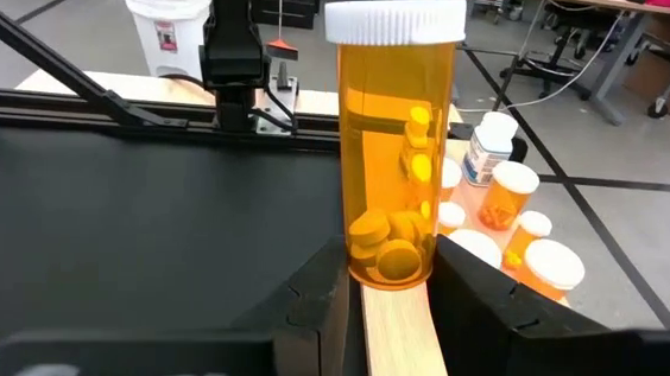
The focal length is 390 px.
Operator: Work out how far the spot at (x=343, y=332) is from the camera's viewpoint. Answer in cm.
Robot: 8.6 cm, roughly.
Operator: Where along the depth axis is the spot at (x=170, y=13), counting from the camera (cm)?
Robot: The depth is 203.0 cm.
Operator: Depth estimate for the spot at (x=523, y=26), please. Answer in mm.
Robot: Approximately 3764 mm.
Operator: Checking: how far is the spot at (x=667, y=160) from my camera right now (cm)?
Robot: Around 227.7 cm.
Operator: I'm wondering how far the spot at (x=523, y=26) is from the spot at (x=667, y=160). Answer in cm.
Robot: roughly 208.9 cm
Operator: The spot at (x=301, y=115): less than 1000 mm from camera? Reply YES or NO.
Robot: YES
